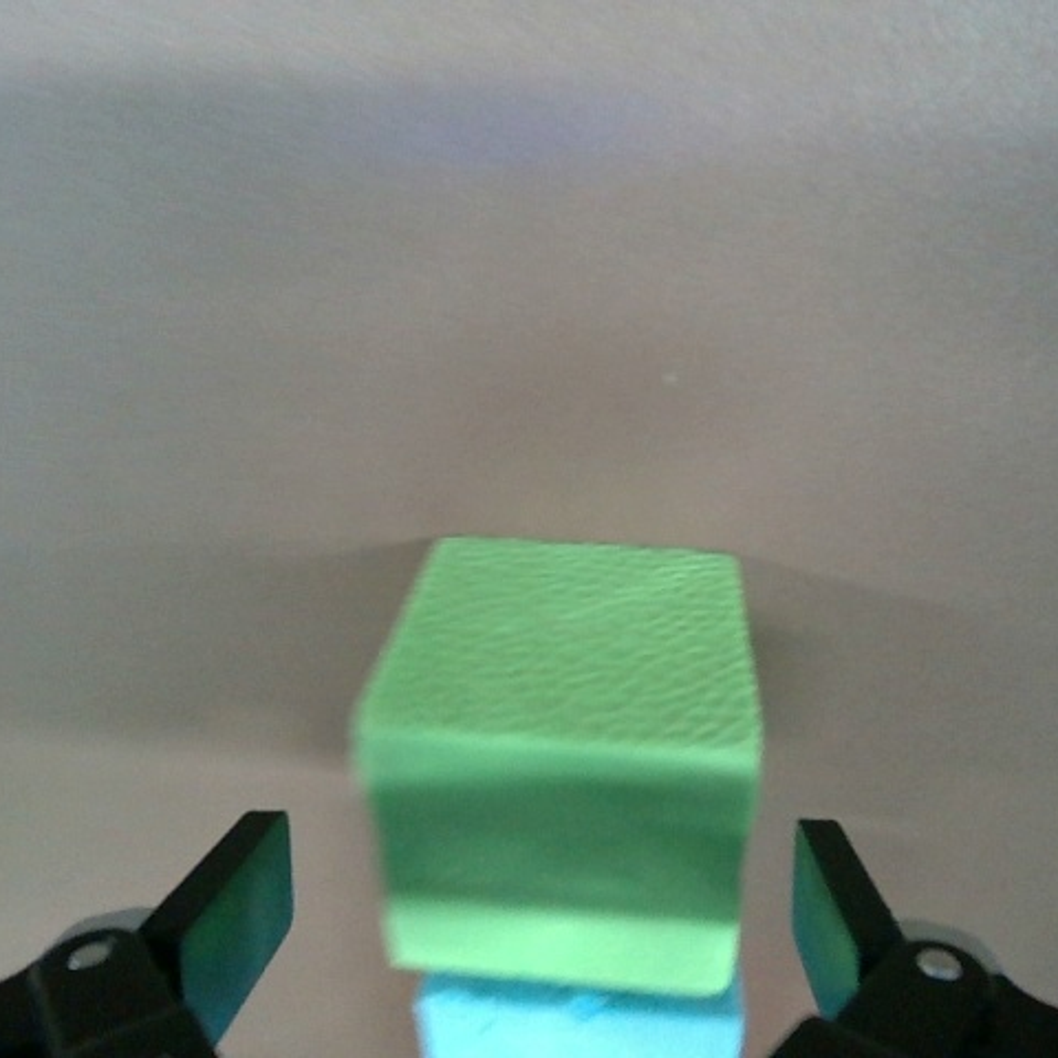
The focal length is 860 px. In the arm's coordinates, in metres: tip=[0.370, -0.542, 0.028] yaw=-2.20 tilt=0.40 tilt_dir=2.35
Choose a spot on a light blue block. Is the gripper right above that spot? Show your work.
Light blue block: at (574, 1026)
Going straight down, the gripper lands at: (544, 861)
Error right in the image ≈ 0.008 m
Error up in the image ≈ -0.018 m
Image right, in the arm's axes = (cos(yaw), sin(yaw)) = (cos(-2.20), sin(-2.20)) = (-0.589, -0.808)
Image up, in the arm's axes = (-sin(yaw), cos(yaw)) = (0.808, -0.589)
Move = error right × image right + error up × image up = 0.008 × (-0.589, -0.808) + (-0.018) × (0.808, -0.589) = (-0.019, 0.004) m
New position = tip + move = (0.370, -0.542) + (-0.019, 0.004) = (0.351, -0.538) m
Length of the move = √((-0.019)² + 0.004²) = 0.019 m
Lined up (within 0.02 m)? 0.019 < 0.02, so yes
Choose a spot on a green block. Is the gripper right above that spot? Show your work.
Green block: at (558, 717)
Going straight down, the gripper lands at: (544, 861)
Error right in the image ≈ 0.007 m
Error up in the image ≈ 0.051 m
Image right, in the arm's axes = (cos(yaw), sin(yaw)) = (cos(-2.20), sin(-2.20)) = (-0.589, -0.808)
Image up, in the arm's axes = (-sin(yaw), cos(yaw)) = (0.808, -0.589)
Move = error right × image right + error up × image up = 0.007 × (-0.589, -0.808) + 0.051 × (0.808, -0.589) = (0.037, -0.036) m
New position = tip + move = (0.370, -0.542) + (0.037, -0.036) = (0.407, -0.578) m
Length of the move = √(0.037² + (-0.036)²) = 0.052 m
Lined up (within 0.02 m)? 0.052 ≥ 0.02, so no
